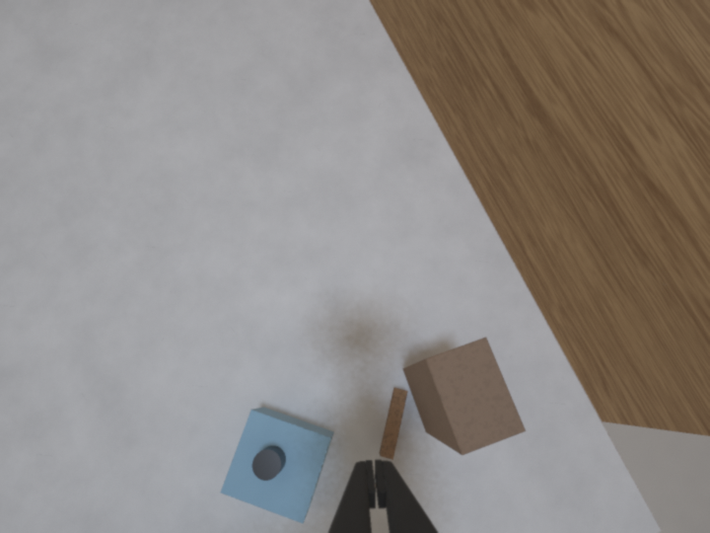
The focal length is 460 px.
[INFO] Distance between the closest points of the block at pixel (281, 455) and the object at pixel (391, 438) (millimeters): 49 millimetres
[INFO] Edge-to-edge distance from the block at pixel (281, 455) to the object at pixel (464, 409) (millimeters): 89 millimetres
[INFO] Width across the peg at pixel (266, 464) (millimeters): 24 millimetres
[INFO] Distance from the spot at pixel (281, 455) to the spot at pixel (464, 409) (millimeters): 173 millimetres
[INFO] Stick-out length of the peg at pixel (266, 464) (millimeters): 28 millimetres
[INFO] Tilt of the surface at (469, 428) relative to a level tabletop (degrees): 0 degrees
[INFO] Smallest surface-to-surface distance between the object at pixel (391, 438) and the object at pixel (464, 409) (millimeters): 5 millimetres
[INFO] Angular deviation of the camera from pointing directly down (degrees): 15 degrees
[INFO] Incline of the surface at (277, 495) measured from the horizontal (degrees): 0 degrees
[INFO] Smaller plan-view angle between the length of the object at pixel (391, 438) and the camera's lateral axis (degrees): 76 degrees
